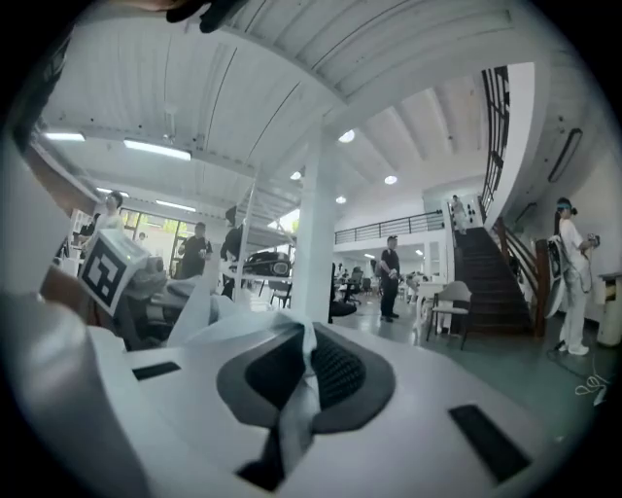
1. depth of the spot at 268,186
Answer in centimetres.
The camera is 127.4 centimetres from the spot at 268,186.
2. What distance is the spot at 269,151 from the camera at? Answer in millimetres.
I'd say 1978 millimetres.
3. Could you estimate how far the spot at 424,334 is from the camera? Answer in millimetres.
Roughly 1683 millimetres.
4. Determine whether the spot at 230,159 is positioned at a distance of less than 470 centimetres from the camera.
yes
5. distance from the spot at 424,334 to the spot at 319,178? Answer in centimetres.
It's about 250.8 centimetres.
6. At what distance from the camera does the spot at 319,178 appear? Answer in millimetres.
That's 1223 millimetres.
